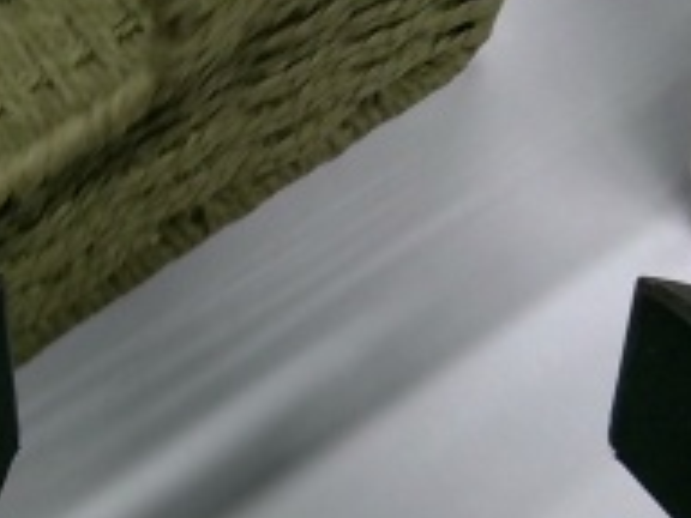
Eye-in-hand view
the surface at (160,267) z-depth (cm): 17.9
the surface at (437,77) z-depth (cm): 19.6
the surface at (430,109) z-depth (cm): 20.0
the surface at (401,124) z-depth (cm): 19.8
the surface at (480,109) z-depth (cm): 20.2
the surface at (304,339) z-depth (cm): 17.7
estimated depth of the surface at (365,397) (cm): 17.4
